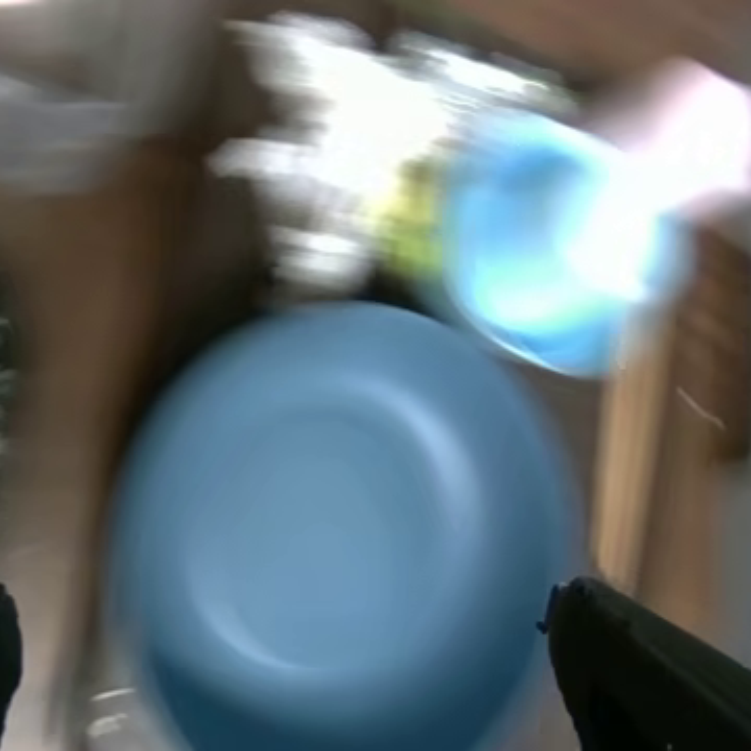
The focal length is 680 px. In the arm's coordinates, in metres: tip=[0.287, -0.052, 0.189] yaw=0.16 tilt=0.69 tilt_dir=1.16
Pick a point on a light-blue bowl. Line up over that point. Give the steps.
Light-blue bowl: pixel (347, 539)
Going straight down, the gripper lands at: (80, 506)
Gap right in the picture ≈ 0.118 m
Gap up in the picture ≈ -0.017 m
Picture right, in the arm's axes = (cos(yaw), sin(yaw)) = (cos(0.16), sin(0.16)) = (0.987, 0.159)
Picture up, in the arm's axes = (-sin(yaw), cos(yaw)) = (-0.159, 0.987)
Move = gap right · picture right + gap up · picture up = 0.118 · (0.987, 0.159) + (-0.017) · (-0.159, 0.987) = (0.119, 0.002) m
New position = tip + move = (0.287, -0.052) + (0.119, 0.002) = (0.406, -0.050) m
Length of the move = √(0.119² + 0.002²) = 0.119 m
Already lined up (within 0.02 m)? 0.119 ≥ 0.02, so no
